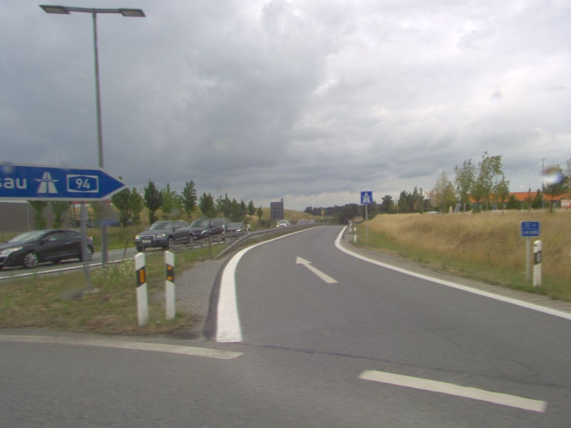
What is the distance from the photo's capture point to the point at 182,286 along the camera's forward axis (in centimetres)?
999

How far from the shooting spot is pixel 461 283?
9.34 meters

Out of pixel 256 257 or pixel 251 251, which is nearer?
pixel 256 257

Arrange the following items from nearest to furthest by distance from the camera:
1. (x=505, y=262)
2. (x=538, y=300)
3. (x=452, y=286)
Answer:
(x=538, y=300)
(x=452, y=286)
(x=505, y=262)

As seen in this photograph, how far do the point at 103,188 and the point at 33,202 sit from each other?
1410mm

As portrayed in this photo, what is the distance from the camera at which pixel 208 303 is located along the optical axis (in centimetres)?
780

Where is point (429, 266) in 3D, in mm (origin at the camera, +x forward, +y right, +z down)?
(12857, 4570, 1598)

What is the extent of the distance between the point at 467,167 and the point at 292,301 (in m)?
40.3

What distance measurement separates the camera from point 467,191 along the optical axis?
139 ft

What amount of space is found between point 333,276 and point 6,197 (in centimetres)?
743

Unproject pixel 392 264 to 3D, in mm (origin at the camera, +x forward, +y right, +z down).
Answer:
(13400, 3510, 1590)

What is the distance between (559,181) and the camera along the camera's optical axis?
36.2 m

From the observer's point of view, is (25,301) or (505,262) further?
(505,262)

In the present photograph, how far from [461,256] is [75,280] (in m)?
13.3

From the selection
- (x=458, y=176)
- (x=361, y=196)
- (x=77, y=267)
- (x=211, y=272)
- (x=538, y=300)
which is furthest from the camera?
(x=458, y=176)

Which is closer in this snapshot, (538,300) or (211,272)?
(538,300)

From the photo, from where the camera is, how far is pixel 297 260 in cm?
1511

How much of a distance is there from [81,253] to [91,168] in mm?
9559

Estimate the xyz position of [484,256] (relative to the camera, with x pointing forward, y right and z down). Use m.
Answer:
(14.87, 7.38, 1.51)

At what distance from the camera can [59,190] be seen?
985 cm

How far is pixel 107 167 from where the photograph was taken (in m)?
10.7

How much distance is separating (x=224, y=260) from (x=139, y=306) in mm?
7888

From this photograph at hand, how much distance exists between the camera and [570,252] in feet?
42.3
